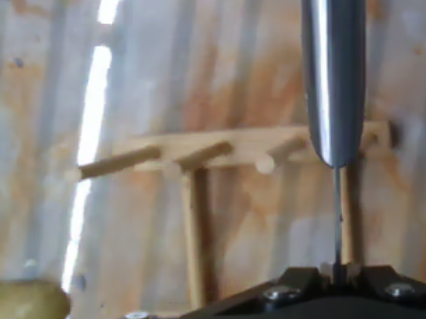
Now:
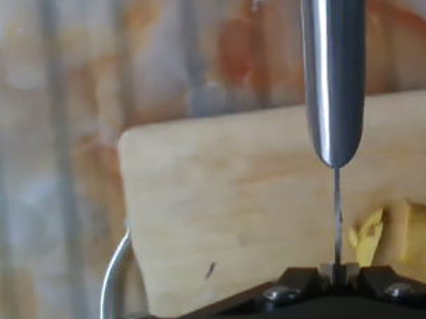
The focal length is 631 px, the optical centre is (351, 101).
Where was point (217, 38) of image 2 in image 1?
out of view
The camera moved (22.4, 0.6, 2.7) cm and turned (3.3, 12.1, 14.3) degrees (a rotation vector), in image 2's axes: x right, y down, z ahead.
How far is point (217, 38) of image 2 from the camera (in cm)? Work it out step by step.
Same point in image 1: out of view, so can't triangulate
Estimated depth ≈ 38.5 cm
